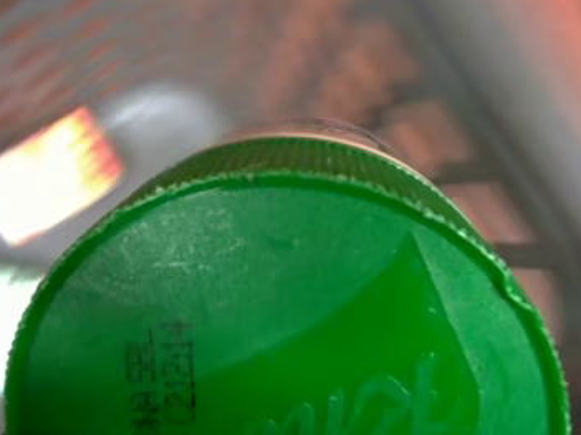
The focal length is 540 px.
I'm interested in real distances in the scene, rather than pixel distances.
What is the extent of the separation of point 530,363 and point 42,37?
0.297 m

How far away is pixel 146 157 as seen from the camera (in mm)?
386

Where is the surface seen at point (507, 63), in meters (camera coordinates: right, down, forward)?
(0.194, -0.138, 0.488)

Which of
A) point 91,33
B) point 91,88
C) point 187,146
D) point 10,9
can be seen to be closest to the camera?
point 10,9

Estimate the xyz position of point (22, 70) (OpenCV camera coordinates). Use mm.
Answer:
(-150, -82, 298)

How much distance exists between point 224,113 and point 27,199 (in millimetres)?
153

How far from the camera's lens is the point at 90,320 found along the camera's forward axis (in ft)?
0.203

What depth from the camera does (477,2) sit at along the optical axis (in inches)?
19.46

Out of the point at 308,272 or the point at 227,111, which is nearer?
the point at 308,272

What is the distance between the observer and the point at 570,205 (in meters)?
0.472

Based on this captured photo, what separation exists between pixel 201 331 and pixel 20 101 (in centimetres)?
31.0

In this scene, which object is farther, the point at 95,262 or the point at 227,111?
the point at 227,111

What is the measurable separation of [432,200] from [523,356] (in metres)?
0.020

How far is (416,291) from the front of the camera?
6.0 centimetres

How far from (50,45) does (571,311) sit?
0.438m

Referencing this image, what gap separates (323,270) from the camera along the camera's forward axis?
0.060 meters

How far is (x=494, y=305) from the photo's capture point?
2.37 inches

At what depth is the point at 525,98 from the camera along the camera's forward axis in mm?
484

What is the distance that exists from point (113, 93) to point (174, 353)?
1.120 feet

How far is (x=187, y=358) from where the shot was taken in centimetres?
6.2

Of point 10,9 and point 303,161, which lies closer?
point 303,161

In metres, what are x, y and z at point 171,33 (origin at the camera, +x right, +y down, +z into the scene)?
(-0.078, -0.120, 0.352)

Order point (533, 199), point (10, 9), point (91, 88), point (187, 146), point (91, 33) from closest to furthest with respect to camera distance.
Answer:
1. point (10, 9)
2. point (91, 33)
3. point (91, 88)
4. point (187, 146)
5. point (533, 199)
